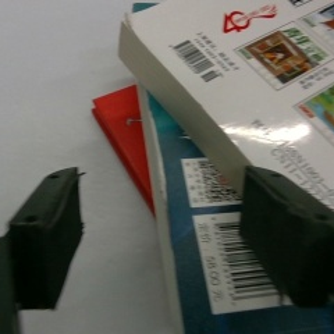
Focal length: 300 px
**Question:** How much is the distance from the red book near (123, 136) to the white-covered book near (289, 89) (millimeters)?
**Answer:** 82 millimeters.

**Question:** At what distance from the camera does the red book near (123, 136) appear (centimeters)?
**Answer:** 16.1 centimeters.

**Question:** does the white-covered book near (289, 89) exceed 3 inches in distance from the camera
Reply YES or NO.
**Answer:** YES.

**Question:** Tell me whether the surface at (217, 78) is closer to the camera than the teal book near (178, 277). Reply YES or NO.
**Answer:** NO.

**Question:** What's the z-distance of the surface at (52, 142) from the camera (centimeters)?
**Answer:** 16.7 centimeters.

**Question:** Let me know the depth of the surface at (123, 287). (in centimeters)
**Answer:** 13.5 centimeters.

